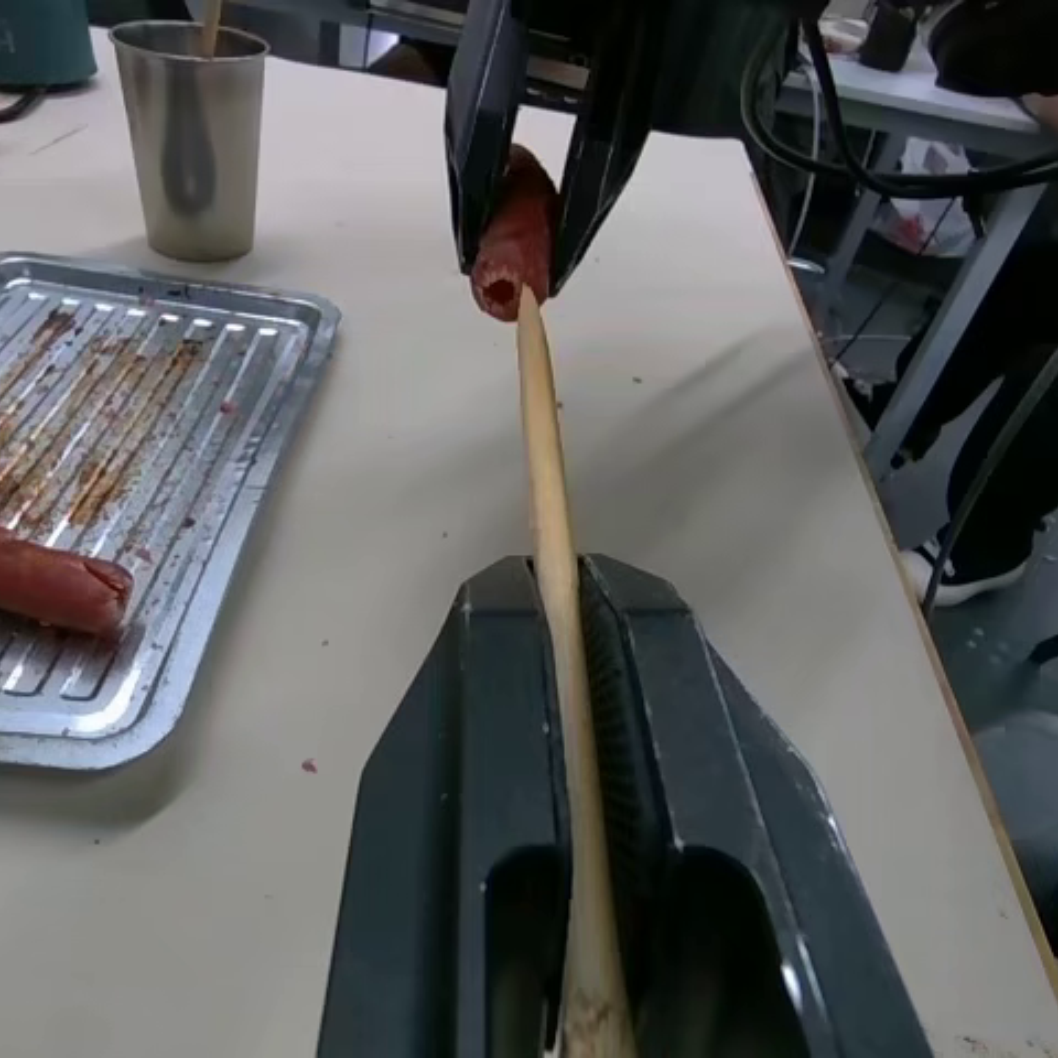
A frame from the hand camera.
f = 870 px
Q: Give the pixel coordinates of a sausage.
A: (510, 241)
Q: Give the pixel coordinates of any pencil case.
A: not in the image
